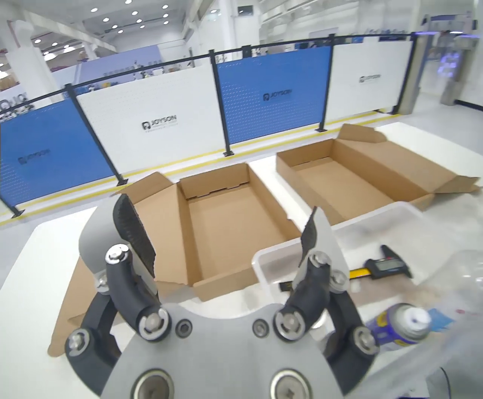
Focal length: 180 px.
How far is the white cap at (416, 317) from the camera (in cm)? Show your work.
True span ~ 2.4 cm
Opposite edges: (416, 307), (416, 331)
Span in the image = 331 - 307 = 24 px
Distance from the camera = focal length * true span / span in the image = 180 * 2.4 / 24 = 18.0 cm
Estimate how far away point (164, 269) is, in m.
0.318
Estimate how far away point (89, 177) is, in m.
2.218
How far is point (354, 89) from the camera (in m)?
2.554
